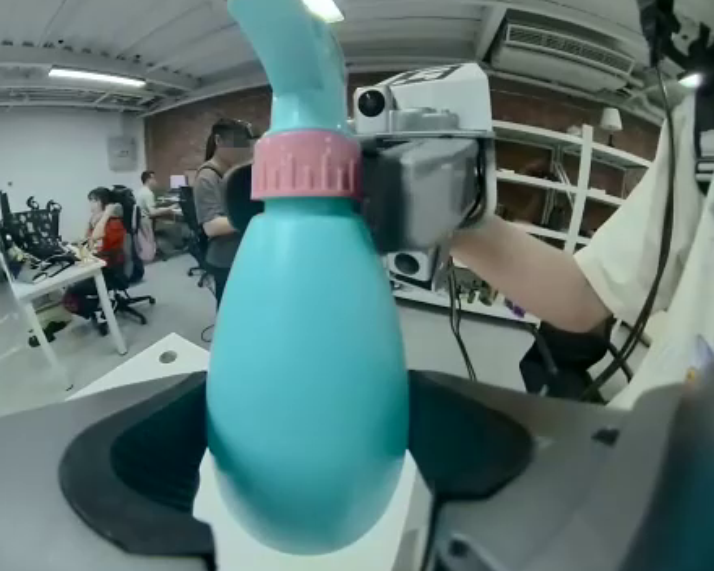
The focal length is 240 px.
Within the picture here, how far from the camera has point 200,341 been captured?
1.75 m

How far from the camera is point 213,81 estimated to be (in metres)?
2.69

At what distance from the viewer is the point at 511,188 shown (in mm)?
2522

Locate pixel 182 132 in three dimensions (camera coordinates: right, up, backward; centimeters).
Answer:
(-303.4, 273.7, -312.9)

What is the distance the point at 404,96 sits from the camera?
0.14 m

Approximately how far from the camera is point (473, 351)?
2.21m

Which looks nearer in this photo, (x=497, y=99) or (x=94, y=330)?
(x=94, y=330)

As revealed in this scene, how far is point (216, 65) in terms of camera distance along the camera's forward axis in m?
2.36

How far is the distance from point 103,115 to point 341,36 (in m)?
4.56

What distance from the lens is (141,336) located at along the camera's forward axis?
1.60 metres

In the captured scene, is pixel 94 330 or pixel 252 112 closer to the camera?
pixel 94 330

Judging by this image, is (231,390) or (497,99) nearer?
(231,390)

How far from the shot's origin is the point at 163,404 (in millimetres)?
82

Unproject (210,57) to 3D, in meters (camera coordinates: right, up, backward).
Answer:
(-1.862, 3.118, -2.083)

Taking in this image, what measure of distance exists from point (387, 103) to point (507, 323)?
306.8 cm

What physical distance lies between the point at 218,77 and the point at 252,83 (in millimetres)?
881

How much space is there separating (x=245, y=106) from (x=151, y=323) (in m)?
3.28
